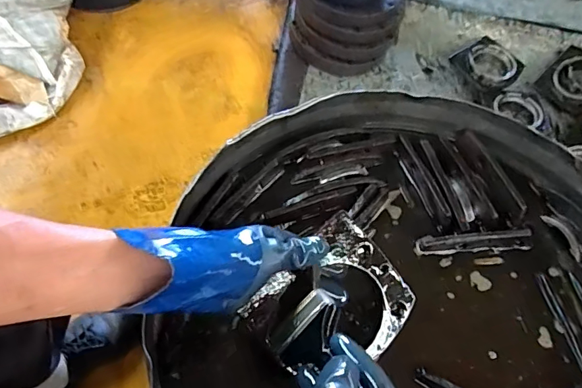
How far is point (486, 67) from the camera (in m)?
1.16
